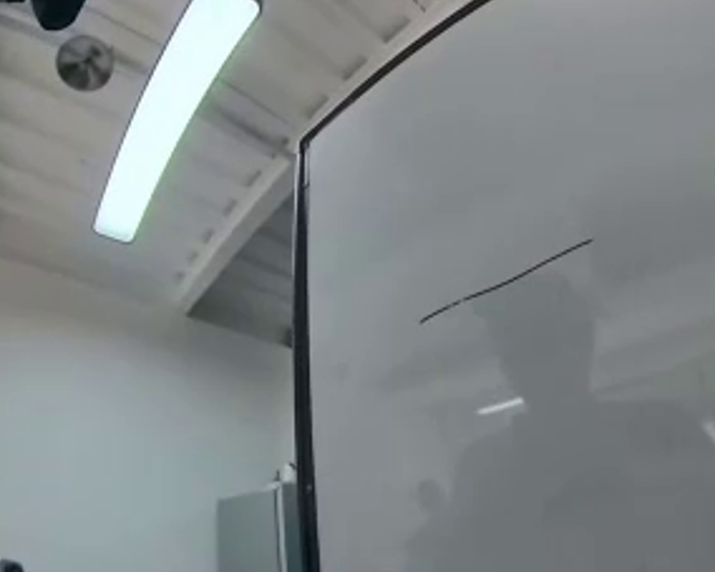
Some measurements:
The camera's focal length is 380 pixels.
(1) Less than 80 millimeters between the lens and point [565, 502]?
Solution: no
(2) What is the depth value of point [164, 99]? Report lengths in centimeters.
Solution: 129.3 centimeters
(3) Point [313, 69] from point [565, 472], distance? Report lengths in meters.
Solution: 1.917 meters
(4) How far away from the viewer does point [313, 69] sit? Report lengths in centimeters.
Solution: 171.6 centimeters
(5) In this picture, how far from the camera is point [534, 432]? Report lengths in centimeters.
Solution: 18.2 centimeters
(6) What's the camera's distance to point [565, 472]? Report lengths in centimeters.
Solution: 16.1 centimeters
